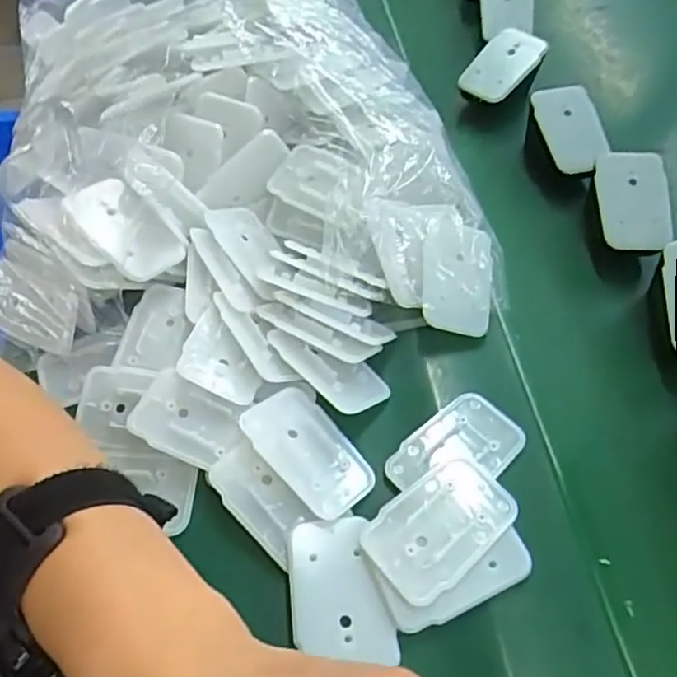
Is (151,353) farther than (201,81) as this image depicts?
No

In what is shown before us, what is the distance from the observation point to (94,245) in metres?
0.344

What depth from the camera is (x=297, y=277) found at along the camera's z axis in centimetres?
34.7

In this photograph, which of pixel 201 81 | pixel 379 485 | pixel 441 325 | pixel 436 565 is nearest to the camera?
pixel 436 565

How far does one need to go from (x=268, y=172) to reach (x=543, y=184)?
0.197m

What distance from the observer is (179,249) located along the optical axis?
363mm

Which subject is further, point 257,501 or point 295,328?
point 295,328

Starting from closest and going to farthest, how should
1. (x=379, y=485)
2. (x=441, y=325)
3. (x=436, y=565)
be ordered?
(x=436, y=565) < (x=379, y=485) < (x=441, y=325)

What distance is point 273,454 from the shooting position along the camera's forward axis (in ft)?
0.999

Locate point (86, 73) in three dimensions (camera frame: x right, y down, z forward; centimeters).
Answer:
(-15.7, -16.5, 38.2)

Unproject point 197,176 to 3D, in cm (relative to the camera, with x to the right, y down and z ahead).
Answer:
(-8.9, -10.2, 38.6)

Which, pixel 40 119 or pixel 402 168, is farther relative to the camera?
pixel 40 119

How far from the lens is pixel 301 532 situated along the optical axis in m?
0.291

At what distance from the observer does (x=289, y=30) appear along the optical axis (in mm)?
400

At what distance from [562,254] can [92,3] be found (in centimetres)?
37.7

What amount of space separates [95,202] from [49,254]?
0.039 meters

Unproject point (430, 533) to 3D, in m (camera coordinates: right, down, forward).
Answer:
(0.042, 0.090, 0.283)

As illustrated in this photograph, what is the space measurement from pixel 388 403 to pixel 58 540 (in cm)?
17.6

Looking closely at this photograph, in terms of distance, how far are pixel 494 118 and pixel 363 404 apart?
0.265 metres

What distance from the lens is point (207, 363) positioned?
327mm

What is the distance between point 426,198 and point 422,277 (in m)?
0.053

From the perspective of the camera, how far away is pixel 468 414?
0.325 m

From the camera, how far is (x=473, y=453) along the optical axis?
31.1 centimetres
